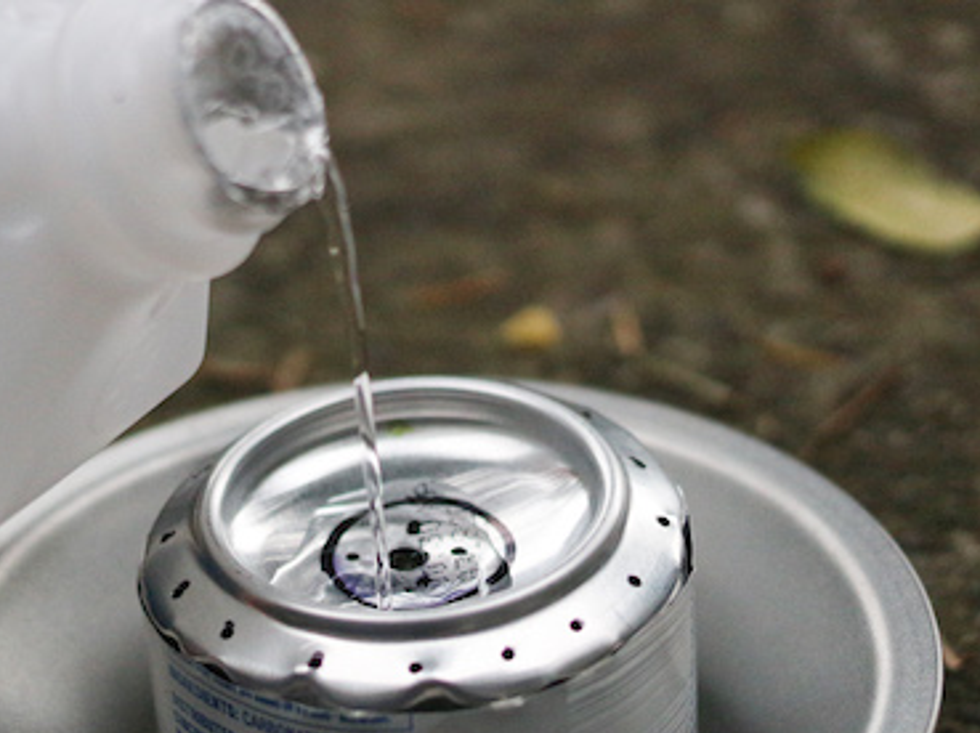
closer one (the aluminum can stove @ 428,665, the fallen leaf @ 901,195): the aluminum can stove
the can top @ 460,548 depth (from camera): 13 in
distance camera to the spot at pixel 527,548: 13 in
